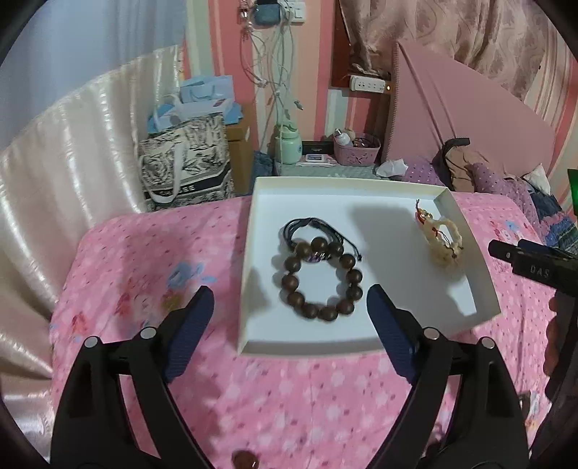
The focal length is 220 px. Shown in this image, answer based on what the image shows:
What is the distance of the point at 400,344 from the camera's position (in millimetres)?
71

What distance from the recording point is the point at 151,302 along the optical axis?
8.53 inches

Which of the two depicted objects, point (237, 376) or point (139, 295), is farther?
point (139, 295)

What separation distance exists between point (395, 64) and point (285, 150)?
56.9 centimetres

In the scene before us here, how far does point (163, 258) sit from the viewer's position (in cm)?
26.0

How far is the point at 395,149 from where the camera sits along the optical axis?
0.809m

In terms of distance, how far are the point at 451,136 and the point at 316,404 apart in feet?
3.648

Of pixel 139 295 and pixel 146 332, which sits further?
pixel 139 295

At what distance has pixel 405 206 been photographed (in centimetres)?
32.8

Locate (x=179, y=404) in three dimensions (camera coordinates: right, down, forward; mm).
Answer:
(-110, 176, 153)

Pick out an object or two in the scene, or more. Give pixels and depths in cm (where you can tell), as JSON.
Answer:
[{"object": "pink floral bedspread", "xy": [145, 274], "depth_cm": 24.1}, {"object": "dark wooden bead bracelet", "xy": [296, 299]}, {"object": "small brown bead", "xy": [244, 460]}, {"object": "cream bead bracelet", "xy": [446, 253]}, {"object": "black cord bracelet", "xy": [307, 226]}, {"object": "red cord charm", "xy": [421, 215]}]

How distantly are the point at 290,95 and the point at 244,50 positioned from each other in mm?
256

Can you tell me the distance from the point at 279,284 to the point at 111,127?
373 mm

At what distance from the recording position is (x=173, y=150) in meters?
0.449

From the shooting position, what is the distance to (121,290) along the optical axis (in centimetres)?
22.2

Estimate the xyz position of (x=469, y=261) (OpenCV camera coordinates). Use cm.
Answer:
(27.5, 4.8, 25.6)

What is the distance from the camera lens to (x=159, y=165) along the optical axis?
0.455 meters

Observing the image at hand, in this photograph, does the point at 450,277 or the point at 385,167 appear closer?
the point at 450,277
